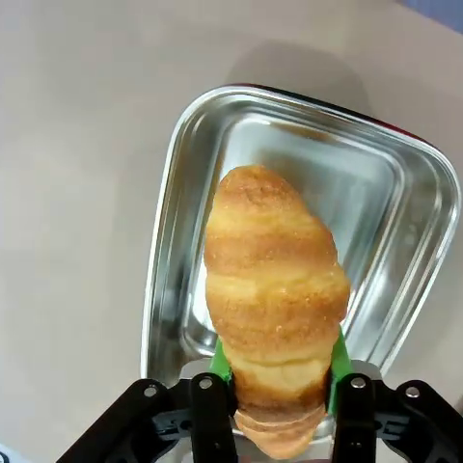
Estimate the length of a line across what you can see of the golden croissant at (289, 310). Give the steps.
Physical size: about 4.5 cm
Opposite edges: (209, 315), (346, 307)
Size in the image = sqrt((346 - 209)^2 + (315 - 307)^2) = 137 px
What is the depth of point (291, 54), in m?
0.169
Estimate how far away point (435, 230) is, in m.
0.153
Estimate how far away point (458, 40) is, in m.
0.161
